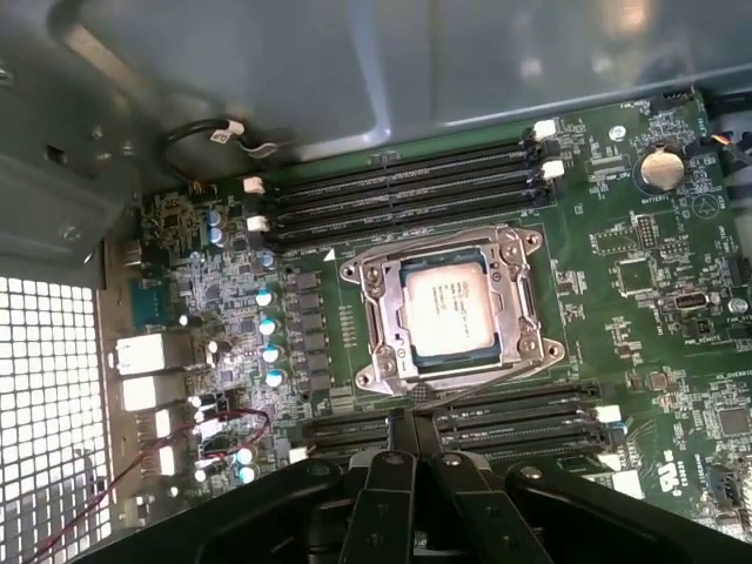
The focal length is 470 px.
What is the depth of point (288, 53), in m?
0.167
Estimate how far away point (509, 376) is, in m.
0.225
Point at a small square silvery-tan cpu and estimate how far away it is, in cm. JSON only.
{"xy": [456, 304], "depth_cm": 22.5}
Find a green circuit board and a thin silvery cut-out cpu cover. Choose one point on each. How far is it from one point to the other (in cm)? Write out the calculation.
Green circuit board: pixel (658, 281), depth ≈ 22.3 cm
Thin silvery cut-out cpu cover: pixel (514, 309), depth ≈ 22.3 cm
Difference across the image ≈ 7.2 cm
Depth difference = 22.3 - 22.3 = 0.0 cm
Total distance = √(difference across the image² + depth difference²) = √(7.2² + 0.0²) = 7.2 cm
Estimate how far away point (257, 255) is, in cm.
24.7
